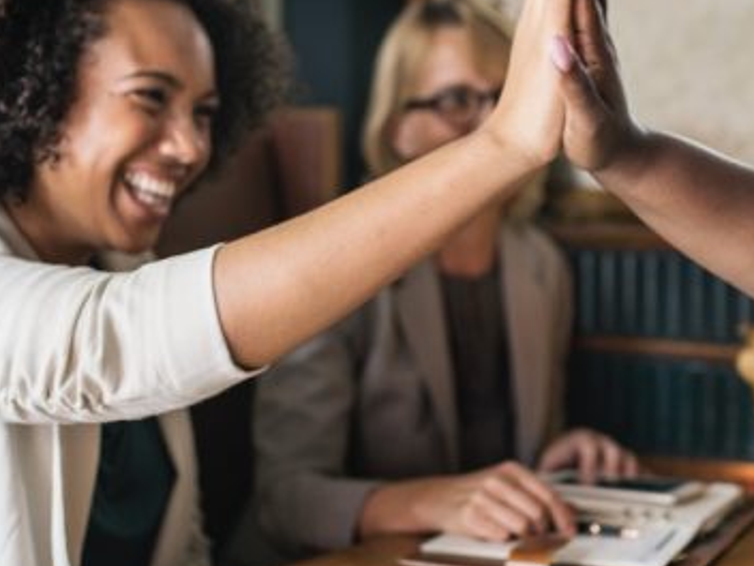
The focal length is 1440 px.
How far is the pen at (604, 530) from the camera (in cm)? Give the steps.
Opposite edges: (576, 528), (640, 531)
True span across the line of sight ≈ 7.4 cm
Span in the image = √((640 − 576)² + (531 − 528)²) = 64 px
Depth = focal length × true span ÷ span in the image = 1440 × 7.4 ÷ 64 = 166.5 cm
